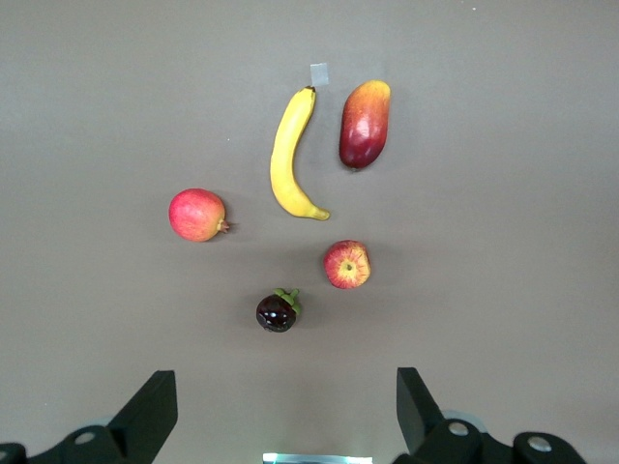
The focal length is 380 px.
| required jaw opening for the apple at (x=344, y=261) | 6 centimetres. |
| distance from camera to the banana at (x=291, y=197) | 54 centimetres. |
